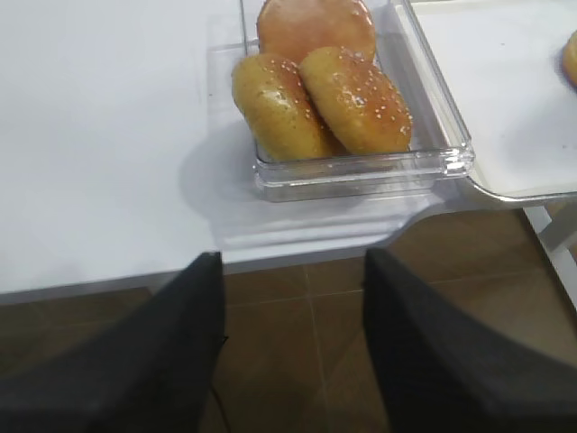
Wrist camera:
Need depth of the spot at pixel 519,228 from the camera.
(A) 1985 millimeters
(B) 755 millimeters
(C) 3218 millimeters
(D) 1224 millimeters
D
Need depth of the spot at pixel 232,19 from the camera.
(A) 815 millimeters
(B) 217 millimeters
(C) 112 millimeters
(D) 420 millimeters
D
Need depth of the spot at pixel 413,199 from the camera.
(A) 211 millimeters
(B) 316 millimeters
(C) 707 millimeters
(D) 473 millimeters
B
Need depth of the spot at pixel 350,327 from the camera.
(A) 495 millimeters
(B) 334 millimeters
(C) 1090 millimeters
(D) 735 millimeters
C
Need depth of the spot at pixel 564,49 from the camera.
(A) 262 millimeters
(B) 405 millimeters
B
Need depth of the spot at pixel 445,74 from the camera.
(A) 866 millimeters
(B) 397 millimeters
B
